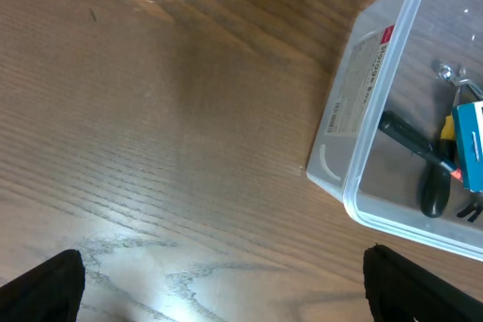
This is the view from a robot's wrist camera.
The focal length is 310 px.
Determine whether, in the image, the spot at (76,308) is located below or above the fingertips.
Below
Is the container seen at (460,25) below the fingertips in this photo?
No
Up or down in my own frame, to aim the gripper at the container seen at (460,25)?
Up
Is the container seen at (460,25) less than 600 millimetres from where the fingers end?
Yes
